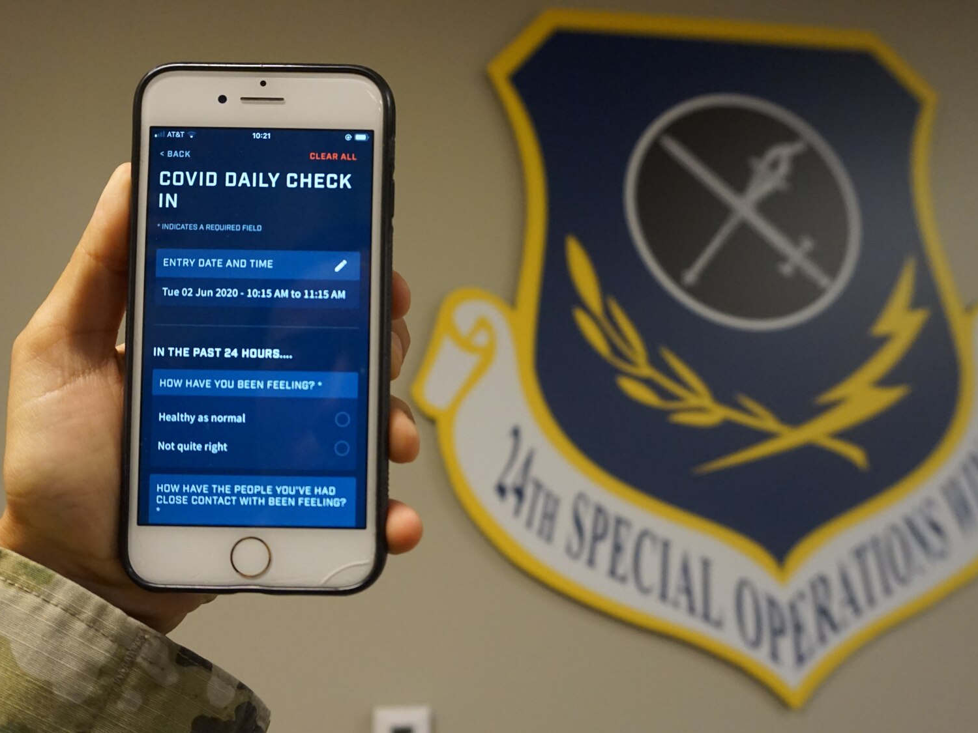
- For a two-finger grasp, how wide is the black phone case?
A: 2.7 inches
B: 4.6 inches
- A
- Longest side of the white iphone — how long?
A: 5.6 inches
B: 11.5 inches
- A
- How long is it, the black phone case?
A: 5.6 inches
B: 11.3 inches
- A
- Grasp planning: width of the white iphone?
A: 5.2 inches
B: 2.8 inches
- B
